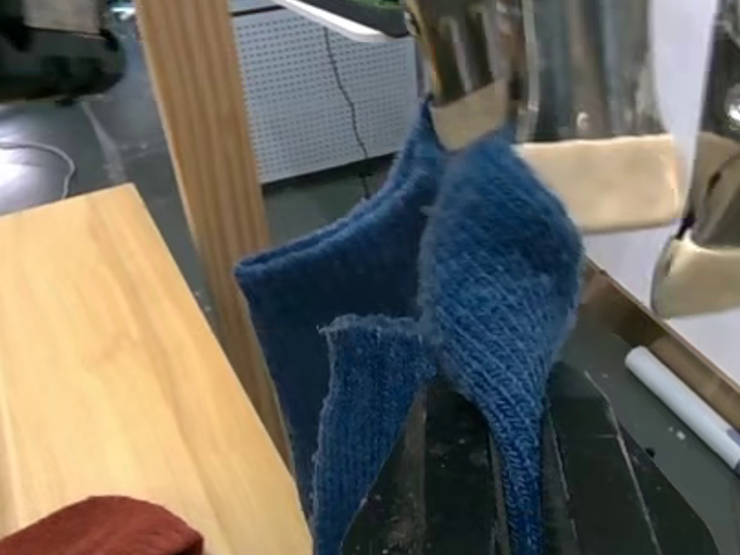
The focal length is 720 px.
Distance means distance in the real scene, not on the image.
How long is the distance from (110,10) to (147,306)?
11.95 inches

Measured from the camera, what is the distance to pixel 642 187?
8.3 centimetres

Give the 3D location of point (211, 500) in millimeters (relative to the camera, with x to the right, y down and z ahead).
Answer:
(-61, 86, 279)

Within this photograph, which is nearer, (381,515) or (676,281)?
(381,515)

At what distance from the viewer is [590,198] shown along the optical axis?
0.08 m

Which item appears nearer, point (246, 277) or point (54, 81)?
point (54, 81)

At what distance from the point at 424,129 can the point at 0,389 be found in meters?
0.30

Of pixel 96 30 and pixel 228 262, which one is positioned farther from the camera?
pixel 228 262

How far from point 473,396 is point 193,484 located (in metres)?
0.24

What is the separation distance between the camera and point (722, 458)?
38.57 inches

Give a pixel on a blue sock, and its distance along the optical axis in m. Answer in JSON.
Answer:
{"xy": [473, 306], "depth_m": 0.077}

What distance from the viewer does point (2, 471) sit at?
303 mm

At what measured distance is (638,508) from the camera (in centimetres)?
6.2

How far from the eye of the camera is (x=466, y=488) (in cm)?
6.5

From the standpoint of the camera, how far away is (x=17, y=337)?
14.75 inches

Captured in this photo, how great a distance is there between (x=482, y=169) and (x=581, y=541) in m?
0.04

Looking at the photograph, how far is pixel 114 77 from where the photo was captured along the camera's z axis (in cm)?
9.8

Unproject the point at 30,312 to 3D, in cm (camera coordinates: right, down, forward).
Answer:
(-17.8, 1.9, 39.1)
